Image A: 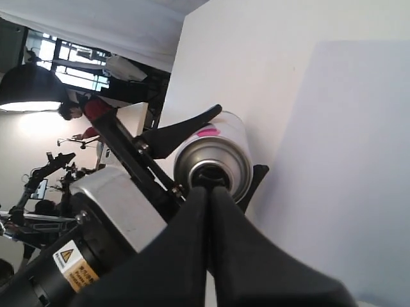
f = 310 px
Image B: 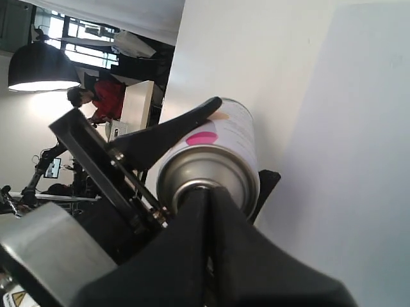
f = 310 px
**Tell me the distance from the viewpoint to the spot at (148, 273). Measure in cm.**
6.2 cm

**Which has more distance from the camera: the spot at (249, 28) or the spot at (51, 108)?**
The spot at (51, 108)

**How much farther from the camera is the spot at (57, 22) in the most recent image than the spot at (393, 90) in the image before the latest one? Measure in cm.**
357.1 cm

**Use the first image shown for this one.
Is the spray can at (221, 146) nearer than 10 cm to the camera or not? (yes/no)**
No

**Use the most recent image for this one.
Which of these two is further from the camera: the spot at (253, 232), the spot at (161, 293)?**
The spot at (253, 232)

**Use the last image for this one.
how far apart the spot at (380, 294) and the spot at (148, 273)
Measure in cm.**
16.1 cm

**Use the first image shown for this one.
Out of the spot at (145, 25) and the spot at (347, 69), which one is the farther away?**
The spot at (145, 25)

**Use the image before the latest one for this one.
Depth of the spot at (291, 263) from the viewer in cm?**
6.6 cm

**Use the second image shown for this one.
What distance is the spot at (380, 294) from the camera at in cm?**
17.0 cm

